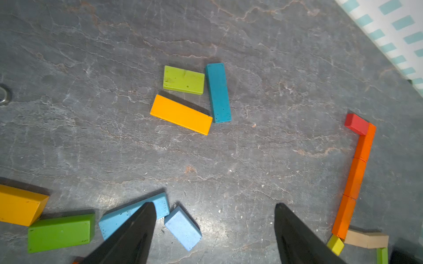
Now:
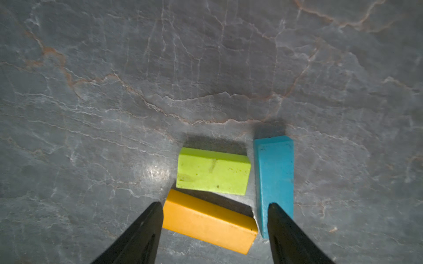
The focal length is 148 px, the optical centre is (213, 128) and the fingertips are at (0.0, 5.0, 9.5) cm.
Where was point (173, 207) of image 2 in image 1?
[160, 99]
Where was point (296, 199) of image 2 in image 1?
[231, 105]
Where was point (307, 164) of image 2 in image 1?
[233, 83]
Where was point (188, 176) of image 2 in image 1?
[170, 79]
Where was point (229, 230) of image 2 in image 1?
[196, 116]
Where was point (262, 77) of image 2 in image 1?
[206, 35]
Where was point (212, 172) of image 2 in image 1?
[184, 77]
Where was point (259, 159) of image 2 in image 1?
[208, 74]
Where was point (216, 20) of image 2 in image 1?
[182, 6]
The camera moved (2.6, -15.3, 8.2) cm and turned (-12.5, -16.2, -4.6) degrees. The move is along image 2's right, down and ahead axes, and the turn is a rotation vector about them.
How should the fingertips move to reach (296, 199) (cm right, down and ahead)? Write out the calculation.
In image 1: (231, 105)
Lens distortion: small
Corrected for the turn = (231, 105) rotated by (12.5, 16.2, 4.6) degrees = (283, 70)
Disparity in y = 70 - 199 = -129 px
Pixels from centre = 70 - 128 = -58 px
Depth = (focal length * move down - pixels from centre * move ahead) / disparity = (148 * (-15.3) - (-58) * 8.2) / (-129) = (-2264.4 - (-475.6)) / (-129) = -1788.8 / (-129) = 13.9 cm
Right of the camera ~ 7.9 cm
Down from the camera ~ 6.2 cm
From the fingertips = (right, down, depth) - fingertips = (7.9, 6.2, 13.9) - (0.0, 5.0, 9.5) = (7.9, 1.2, 4.4) cm
Between the fingers? no
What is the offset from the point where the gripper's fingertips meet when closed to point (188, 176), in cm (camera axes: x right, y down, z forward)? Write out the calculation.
In image 1: (170, 79)
Lens distortion: small, but non-square pixels can throw off triangulation
Estimated depth ~ 12.4 cm
Right of the camera ~ -2.1 cm
Down from the camera ~ 3.8 cm
From the fingertips = (right, down, depth) - fingertips = (-2.1, 3.8, 12.4) - (0.0, 5.0, 9.5) = (-2.1, -1.2, 2.9) cm
Between the fingers? no
